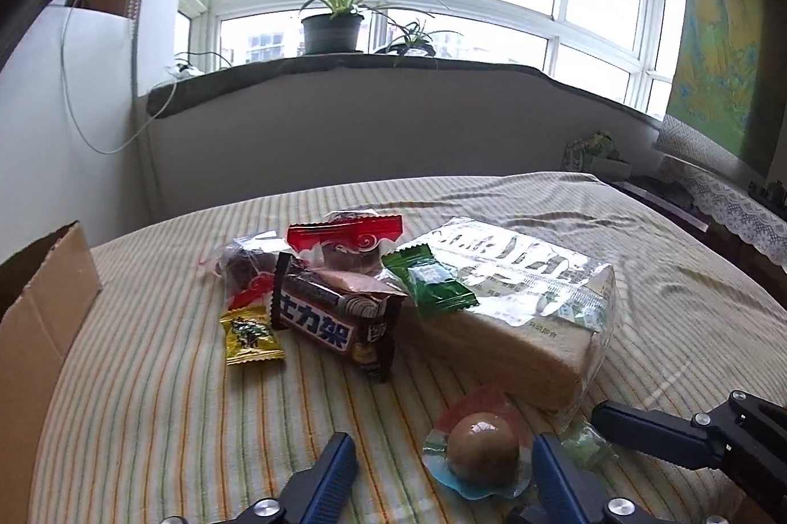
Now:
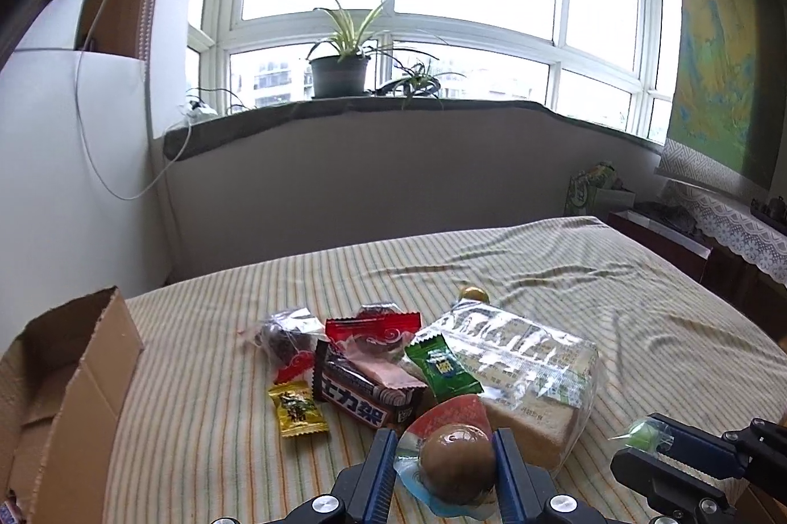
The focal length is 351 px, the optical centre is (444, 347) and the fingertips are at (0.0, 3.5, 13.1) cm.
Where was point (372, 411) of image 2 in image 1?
[336, 328]
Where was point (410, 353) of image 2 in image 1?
[388, 263]
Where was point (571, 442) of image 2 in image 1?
[592, 370]
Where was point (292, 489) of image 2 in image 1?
[232, 429]
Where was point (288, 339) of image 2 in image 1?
[248, 259]
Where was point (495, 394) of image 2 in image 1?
[494, 308]
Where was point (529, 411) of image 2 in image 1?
[537, 328]
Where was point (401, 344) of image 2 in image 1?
[377, 254]
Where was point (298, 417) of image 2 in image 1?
[249, 343]
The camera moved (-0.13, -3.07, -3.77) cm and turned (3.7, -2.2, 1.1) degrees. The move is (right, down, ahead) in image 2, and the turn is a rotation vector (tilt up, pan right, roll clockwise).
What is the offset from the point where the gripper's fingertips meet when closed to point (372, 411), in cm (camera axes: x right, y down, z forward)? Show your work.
Same point in image 1: (336, 328)
Lens distortion: small
With the camera's turn undone = (336, 328) rotated by (-3.7, 2.2, -1.1) degrees = (351, 353)
Disparity in y = 353 - 411 = -58 px
Pixels from centre = 353 - 347 = 6 px
Depth = (focal length * move down - pixels from centre * move ahead) / disparity = (351 * (-3.07) - 6 * (-3.77)) / (-58) = (-1077.57 - (-22.62)) / (-58) = -1054.95 / (-58) = 18.2 cm
Right of the camera: about -3.9 cm
Down from the camera: about 3.4 cm
Offset = (right, down, depth) - fingertips = (-3.9, 3.4, 18.2) - (0.0, 3.5, 13.1) = (-3.9, -0.1, 5.1) cm
Between the fingers? no
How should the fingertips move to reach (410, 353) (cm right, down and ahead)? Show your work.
Same point in image 1: (388, 263)
Lens distortion: small
With the camera's turn undone = (388, 263) rotated by (-3.7, 2.2, -1.1) degrees = (401, 288)
Disparity in y = 288 - 353 = -65 px
Pixels from centre = 288 - 347 = -59 px
Depth = (focal length * move down - pixels from centre * move ahead) / disparity = (351 * (-3.07) - (-59) * (-3.77)) / (-65) = (-1077.57 - 222.43) / (-65) = -1300 / (-65) = 20.0 cm
Right of the camera = (x - centre x) * depth / focal length = (410 - 444) * 20.0 / 351 = -1.9 cm
Down from the camera = (y - centre y) * depth / focal length = (353 - 347) * 20.0 / 351 = 0.3 cm
Offset = (right, down, depth) - fingertips = (-1.9, 0.3, 20.0) - (0.0, 3.5, 13.1) = (-1.9, -3.2, 6.9) cm
Between the fingers? no
